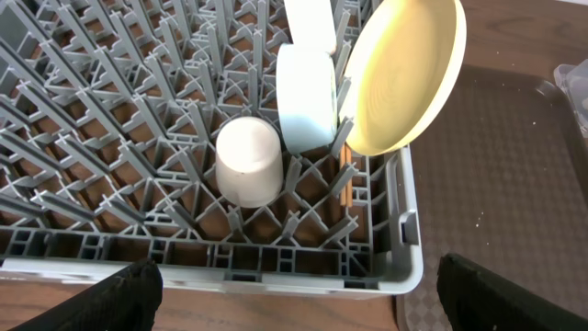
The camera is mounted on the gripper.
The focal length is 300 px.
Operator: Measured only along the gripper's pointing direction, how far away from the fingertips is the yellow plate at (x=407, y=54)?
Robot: 0.264 meters
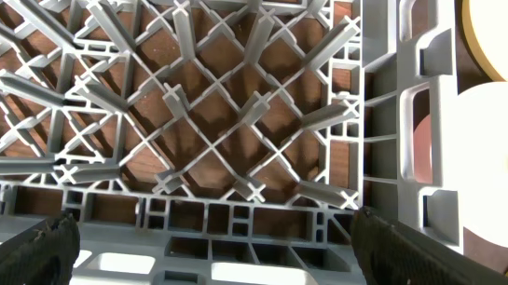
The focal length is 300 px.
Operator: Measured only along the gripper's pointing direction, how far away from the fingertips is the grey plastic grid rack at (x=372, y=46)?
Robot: 0.180 meters
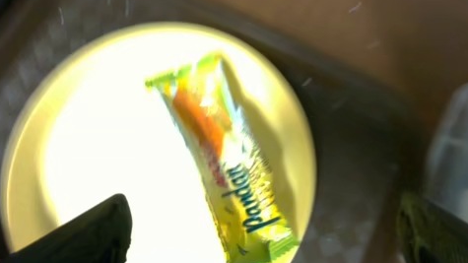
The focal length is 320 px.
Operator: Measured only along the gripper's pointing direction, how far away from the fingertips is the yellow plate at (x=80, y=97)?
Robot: 0.122 meters
